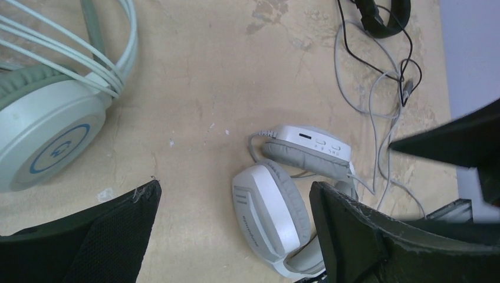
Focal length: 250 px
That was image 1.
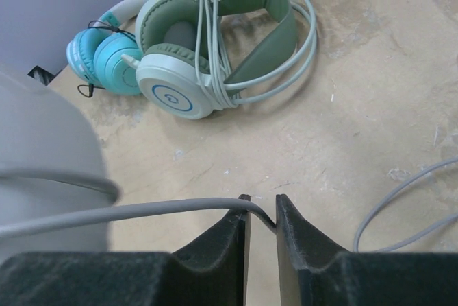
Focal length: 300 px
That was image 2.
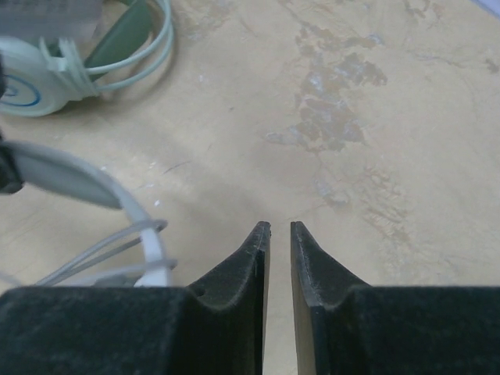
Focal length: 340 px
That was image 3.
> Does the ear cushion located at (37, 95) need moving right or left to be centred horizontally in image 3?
right
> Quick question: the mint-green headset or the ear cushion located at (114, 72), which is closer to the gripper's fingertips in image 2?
mint-green headset
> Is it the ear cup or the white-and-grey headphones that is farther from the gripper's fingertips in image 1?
white-and-grey headphones
